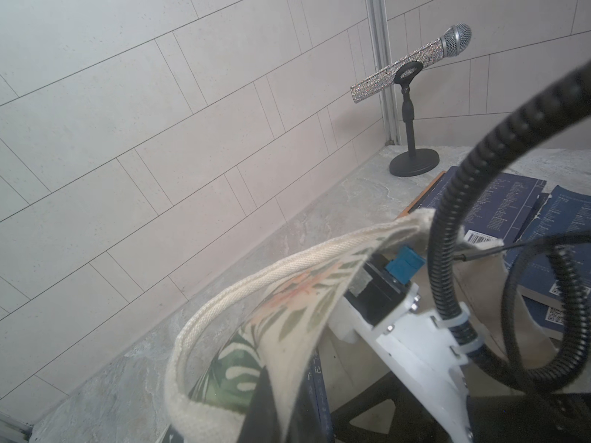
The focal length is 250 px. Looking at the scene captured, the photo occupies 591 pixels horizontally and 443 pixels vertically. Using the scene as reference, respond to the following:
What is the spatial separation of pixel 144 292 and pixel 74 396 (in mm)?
234

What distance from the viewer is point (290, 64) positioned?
606 mm

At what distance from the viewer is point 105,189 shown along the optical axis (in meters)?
0.456

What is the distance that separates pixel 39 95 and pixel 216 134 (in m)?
0.287

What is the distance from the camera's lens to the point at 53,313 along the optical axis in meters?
0.449

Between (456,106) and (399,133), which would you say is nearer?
(456,106)

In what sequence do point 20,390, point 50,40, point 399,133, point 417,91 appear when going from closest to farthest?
point 50,40 → point 20,390 → point 417,91 → point 399,133

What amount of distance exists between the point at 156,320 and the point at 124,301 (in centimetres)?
8.4

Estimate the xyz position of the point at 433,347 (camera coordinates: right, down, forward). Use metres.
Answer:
(0.073, 0.064, 0.134)

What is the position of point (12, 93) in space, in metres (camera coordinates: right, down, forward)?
(-0.437, -0.186, 0.362)

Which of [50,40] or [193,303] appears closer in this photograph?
[50,40]

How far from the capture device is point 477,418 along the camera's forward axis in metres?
0.118

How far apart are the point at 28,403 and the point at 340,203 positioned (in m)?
0.785

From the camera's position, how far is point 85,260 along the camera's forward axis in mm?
462

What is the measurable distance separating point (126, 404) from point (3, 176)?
0.415 m

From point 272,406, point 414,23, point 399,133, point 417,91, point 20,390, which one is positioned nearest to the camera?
point 272,406

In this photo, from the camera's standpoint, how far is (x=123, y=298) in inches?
20.28

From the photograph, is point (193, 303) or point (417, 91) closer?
point (193, 303)

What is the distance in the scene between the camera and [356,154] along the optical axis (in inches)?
31.31

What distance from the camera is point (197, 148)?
0.532 metres

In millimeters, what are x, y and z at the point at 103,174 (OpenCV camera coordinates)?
(-365, -82, 449)

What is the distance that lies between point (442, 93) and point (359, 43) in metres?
0.256

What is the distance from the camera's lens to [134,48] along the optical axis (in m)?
0.435
